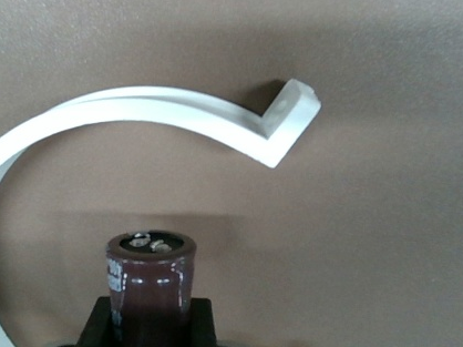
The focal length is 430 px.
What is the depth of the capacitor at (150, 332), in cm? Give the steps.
Actual size ≈ 2.3 cm
Edges: (115, 331), (188, 334)
Apparent size = √((188 - 115)² + (334 - 331)²) = 73 px
Distance = focal length · actual size / apparent size = 430 · 2.3 / 73 = 13.5 cm
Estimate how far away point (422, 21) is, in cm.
14.6
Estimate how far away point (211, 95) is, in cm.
15.8
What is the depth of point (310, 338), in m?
0.189
